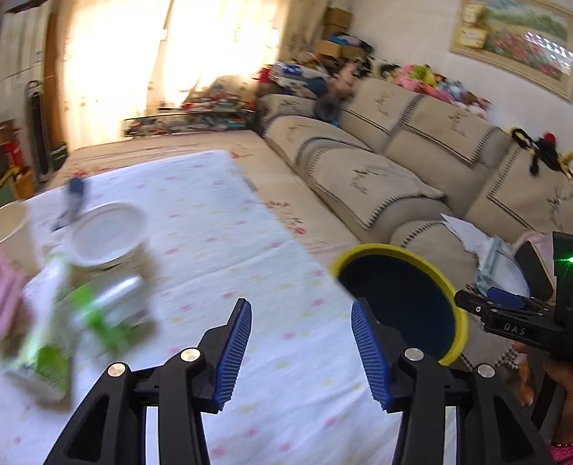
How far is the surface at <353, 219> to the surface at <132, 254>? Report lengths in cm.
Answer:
110.6 cm
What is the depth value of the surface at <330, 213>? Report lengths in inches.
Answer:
54.1 in
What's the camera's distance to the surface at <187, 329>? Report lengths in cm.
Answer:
19.7 cm
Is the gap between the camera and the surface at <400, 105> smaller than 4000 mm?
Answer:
yes
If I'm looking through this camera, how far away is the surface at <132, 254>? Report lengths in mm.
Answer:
194 mm
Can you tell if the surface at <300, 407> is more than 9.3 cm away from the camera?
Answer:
yes
